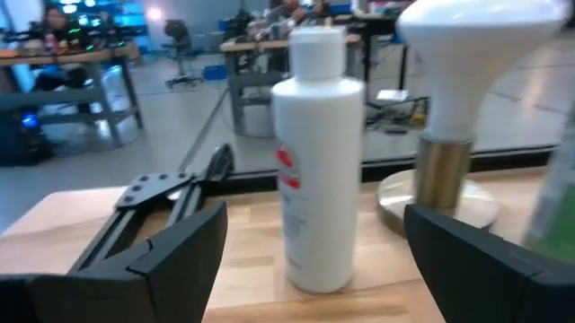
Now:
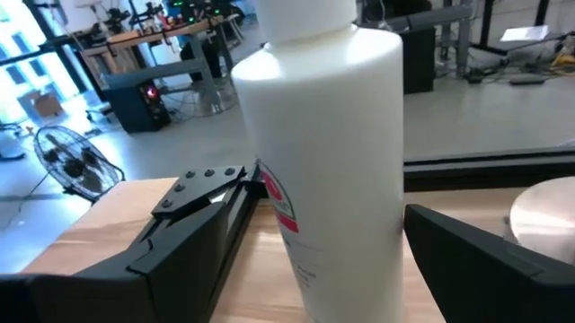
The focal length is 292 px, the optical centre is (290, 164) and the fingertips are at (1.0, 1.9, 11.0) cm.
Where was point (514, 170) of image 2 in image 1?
[380, 169]
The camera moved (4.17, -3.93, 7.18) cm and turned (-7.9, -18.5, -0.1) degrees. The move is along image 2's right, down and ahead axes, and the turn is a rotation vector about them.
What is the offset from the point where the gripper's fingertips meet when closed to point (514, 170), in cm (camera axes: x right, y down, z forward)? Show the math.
Same point in image 1: (380, 169)
Lens distortion: small
Without the rotation = (380, 169) rotated by (7.9, 18.5, 0.1) degrees = (501, 126)
Parallax in y = 126 - 170 = -44 px
Pixels from centre = 126 - 164 = -38 px
Depth = (focal length · move down - pixels from centre · move ahead) / parallax = (292 · (-3.93) - (-38) · 7.18) / (-44) = (-1147.56 - (-272.84)) / (-44) = -874.72 / (-44) = 19.9 cm
Right of the camera ≈ 15.5 cm
Down from the camera ≈ 0.4 cm
Offset = (right, down, depth) - fingertips = (15.5, 0.4, 19.9) - (1.0, 1.9, 11.0) = (14.5, -1.5, 8.9) cm
Between the fingers? no
